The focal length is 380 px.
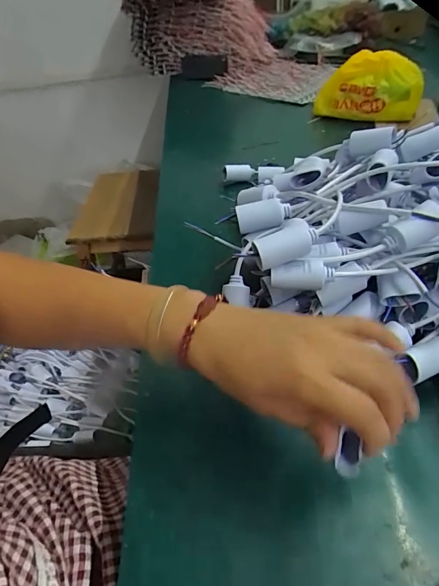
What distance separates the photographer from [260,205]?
363 mm

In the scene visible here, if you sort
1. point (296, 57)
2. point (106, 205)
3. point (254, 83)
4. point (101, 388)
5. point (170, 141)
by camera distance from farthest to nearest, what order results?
point (106, 205), point (170, 141), point (296, 57), point (254, 83), point (101, 388)

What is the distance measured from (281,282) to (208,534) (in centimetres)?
19.4

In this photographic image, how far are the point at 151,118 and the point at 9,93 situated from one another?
50.9 centimetres

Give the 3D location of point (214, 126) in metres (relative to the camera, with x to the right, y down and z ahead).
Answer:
(-0.015, -0.495, 1.123)

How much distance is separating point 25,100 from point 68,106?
15.0 cm

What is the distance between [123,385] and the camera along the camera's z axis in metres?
0.712

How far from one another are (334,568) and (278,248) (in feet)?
0.733

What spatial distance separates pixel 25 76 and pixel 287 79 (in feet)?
2.732

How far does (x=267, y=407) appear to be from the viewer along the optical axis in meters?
0.236

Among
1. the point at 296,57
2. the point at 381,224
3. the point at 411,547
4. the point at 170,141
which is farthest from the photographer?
the point at 170,141

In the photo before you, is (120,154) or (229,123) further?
(120,154)

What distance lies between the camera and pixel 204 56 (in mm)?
1083

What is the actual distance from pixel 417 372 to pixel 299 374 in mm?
142

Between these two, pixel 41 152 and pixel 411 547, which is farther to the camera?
pixel 41 152

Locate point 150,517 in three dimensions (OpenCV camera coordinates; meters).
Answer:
(-0.049, 0.160, 0.268)

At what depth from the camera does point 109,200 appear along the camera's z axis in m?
1.364

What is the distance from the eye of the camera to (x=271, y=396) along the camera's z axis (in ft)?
0.748

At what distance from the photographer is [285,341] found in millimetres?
231

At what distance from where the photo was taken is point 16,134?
1411 mm

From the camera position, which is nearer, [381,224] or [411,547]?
[411,547]

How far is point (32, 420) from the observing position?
434 millimetres

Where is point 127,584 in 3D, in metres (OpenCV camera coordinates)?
(-0.059, 0.188, 0.243)
